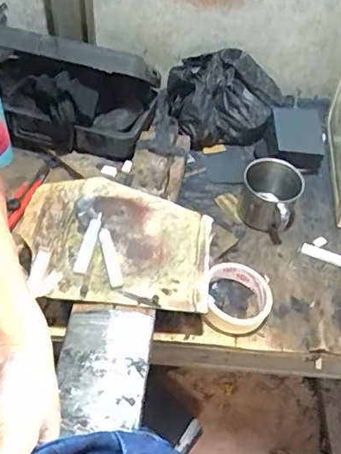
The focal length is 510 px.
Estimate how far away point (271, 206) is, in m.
0.696
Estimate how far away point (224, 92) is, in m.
0.803
